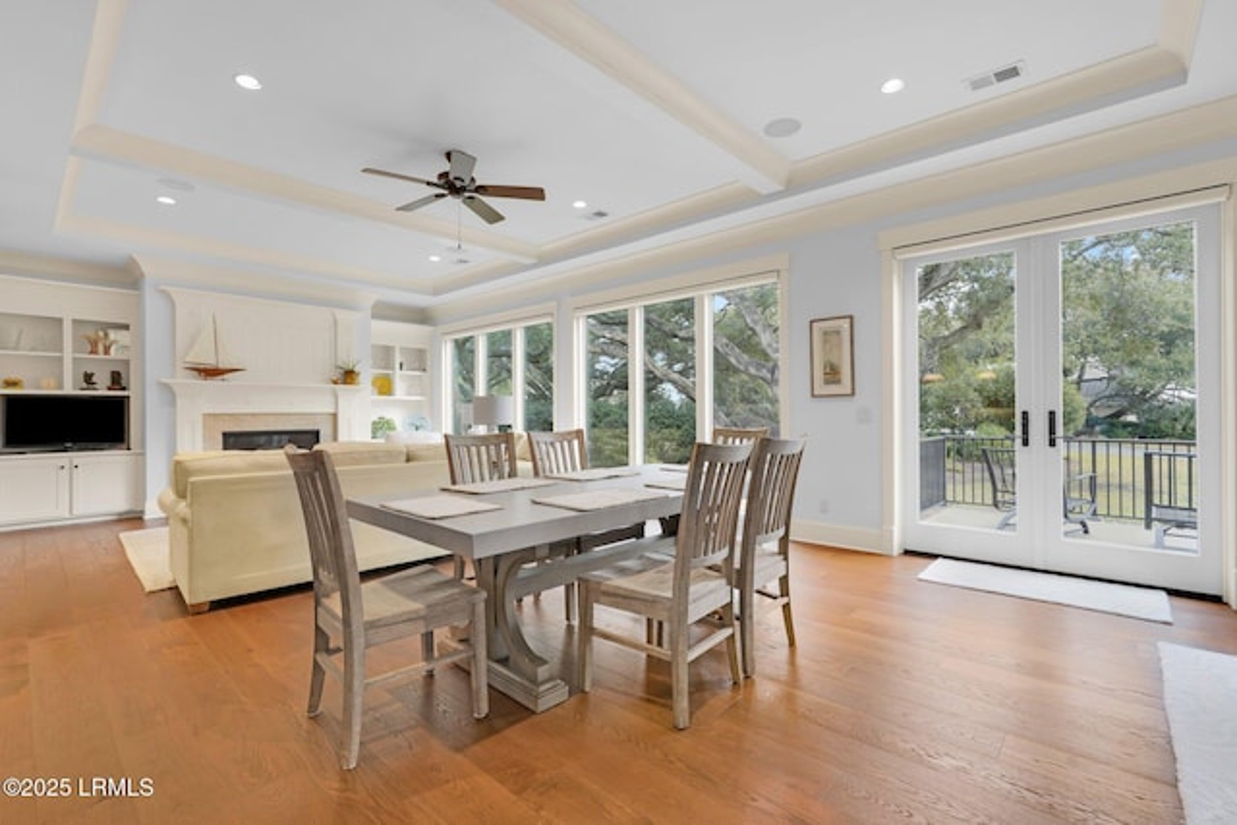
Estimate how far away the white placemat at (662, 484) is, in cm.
292.8
